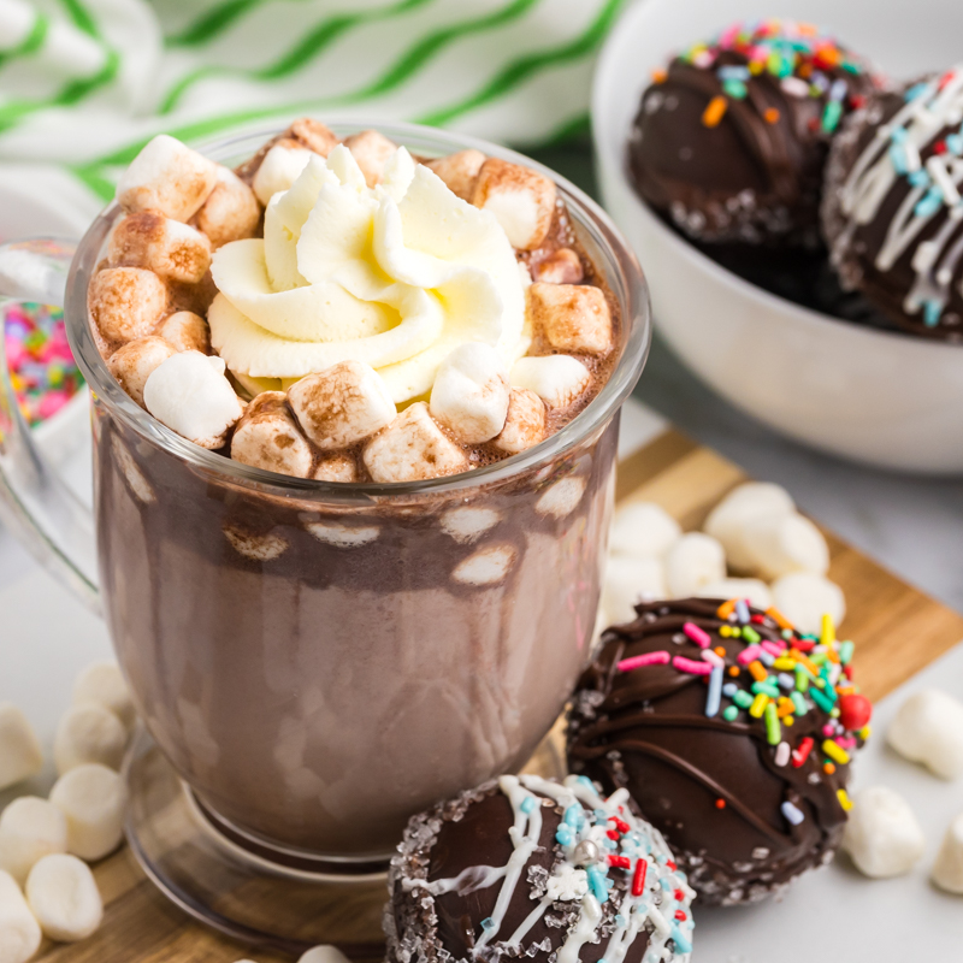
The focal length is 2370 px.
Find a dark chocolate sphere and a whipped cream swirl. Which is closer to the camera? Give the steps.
Dark chocolate sphere: at (721, 744), depth ≈ 40.0 cm
Whipped cream swirl: at (367, 281), depth ≈ 36.3 cm
Depths: 36.3 < 40.0
Closer to the camera: whipped cream swirl
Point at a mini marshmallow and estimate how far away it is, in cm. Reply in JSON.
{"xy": [413, 449], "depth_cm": 34.2}
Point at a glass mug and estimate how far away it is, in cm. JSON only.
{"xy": [309, 574], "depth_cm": 35.6}
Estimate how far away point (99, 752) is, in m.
0.45
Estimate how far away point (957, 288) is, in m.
0.47
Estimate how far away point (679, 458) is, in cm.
51.6
